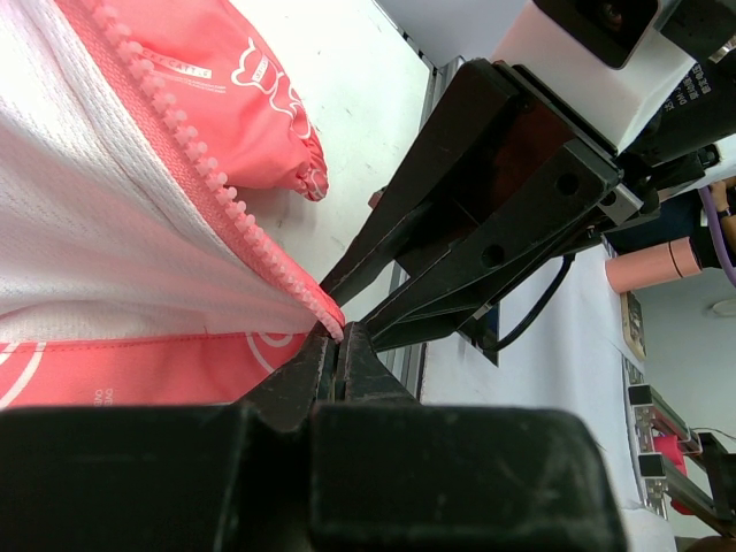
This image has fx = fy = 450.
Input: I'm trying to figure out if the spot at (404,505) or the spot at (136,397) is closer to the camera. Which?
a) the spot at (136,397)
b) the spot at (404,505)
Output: b)
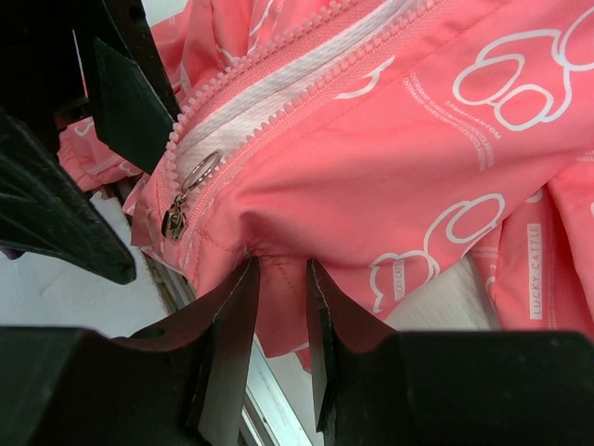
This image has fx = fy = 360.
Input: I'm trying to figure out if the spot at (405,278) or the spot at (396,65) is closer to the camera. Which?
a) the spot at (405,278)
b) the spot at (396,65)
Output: b)
